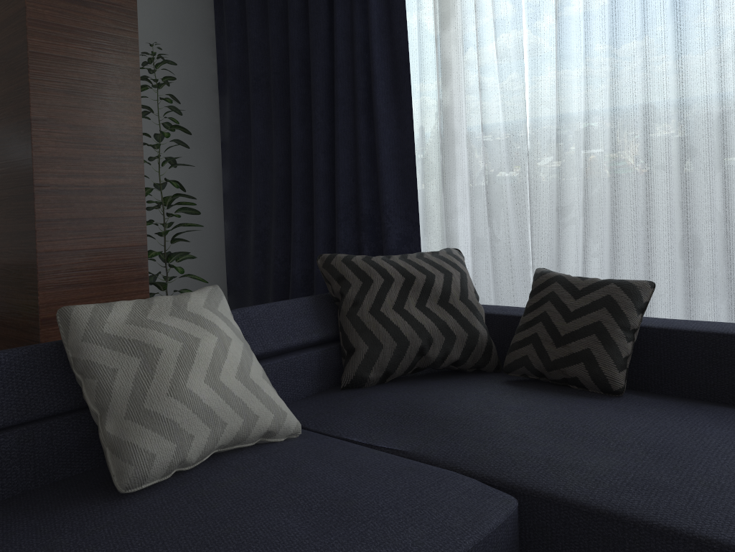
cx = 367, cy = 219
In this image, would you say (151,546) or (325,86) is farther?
(325,86)

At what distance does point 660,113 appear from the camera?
100 inches

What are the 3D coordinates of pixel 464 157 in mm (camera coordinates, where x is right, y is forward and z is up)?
(483, 3172, 308)

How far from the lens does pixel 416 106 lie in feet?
10.9

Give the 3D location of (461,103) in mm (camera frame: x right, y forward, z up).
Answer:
(469, 3175, 581)

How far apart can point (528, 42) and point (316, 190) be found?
1419 millimetres

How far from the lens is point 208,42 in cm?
423

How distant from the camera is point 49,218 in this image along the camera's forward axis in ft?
7.93

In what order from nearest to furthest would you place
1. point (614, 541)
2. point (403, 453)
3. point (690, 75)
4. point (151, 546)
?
1. point (151, 546)
2. point (614, 541)
3. point (403, 453)
4. point (690, 75)

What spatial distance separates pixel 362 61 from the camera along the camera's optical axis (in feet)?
11.3

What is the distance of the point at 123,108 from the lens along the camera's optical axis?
266 cm

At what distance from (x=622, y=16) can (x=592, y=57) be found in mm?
196

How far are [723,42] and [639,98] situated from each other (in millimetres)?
353

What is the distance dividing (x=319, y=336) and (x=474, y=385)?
532mm

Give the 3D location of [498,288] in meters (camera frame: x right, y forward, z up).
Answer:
(0.62, 2.99, -0.33)

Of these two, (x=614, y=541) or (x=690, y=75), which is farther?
(x=690, y=75)

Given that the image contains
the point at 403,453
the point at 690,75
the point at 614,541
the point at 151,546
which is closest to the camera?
the point at 151,546

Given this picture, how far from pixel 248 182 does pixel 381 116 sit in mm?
1209

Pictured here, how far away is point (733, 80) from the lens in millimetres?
2372

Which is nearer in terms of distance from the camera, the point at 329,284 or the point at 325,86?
the point at 329,284

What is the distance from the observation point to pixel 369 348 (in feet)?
6.77

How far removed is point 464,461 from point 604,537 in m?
0.34

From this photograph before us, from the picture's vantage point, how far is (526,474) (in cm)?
137
